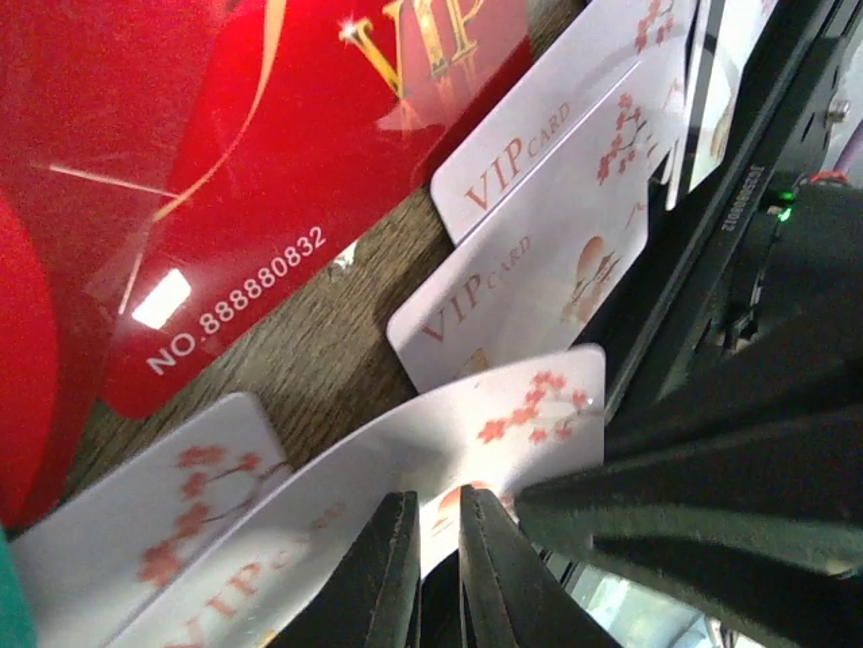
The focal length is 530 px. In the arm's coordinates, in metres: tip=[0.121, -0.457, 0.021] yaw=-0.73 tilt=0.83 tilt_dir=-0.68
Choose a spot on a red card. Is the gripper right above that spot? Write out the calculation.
Red card: at (331, 107)
Where the gripper would land: (431, 515)
Offset right in the picture ≈ -0.010 m
Offset up in the picture ≈ 0.069 m
Picture right, in the arm's axes = (cos(yaw), sin(yaw)) = (cos(-0.73), sin(-0.73)) = (0.745, -0.667)
Picture up, in the arm's axes = (-sin(yaw), cos(yaw)) = (0.667, 0.745)
Move = offset right · picture right + offset up · picture up = -0.010 · (0.745, -0.667) + 0.069 · (0.667, 0.745) = (0.039, 0.058) m
Target = tip + move = (0.121, -0.457) + (0.039, 0.058) = (0.160, -0.399) m
Length of the move = √(0.039² + 0.058²) = 0.070 m
Lined up (within 0.02 m)? 0.070 ≥ 0.02, so no
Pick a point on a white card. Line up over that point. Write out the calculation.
White card: at (103, 556)
Where the gripper would land: (431, 515)
Offset right in the picture ≈ -0.048 m
Offset up in the picture ≈ 0.022 m, after correcting for the viewing angle (in raw pixels, the point is below the landing spot)
Picture right, in the arm's axes = (cos(yaw), sin(yaw)) = (cos(-0.73), sin(-0.73)) = (0.745, -0.667)
Picture up, in the arm's axes = (-sin(yaw), cos(yaw)) = (0.667, 0.745)
Move = offset right · picture right + offset up · picture up = -0.048 · (0.745, -0.667) + 0.022 · (0.667, 0.745) = (-0.021, 0.048) m
Target = tip + move = (0.121, -0.457) + (-0.021, 0.048) = (0.100, -0.409) m
Length of the move = √((-0.021)² + 0.048²) = 0.052 m
Lined up before moving (within 0.02 m)? 0.052 ≥ 0.02, so no
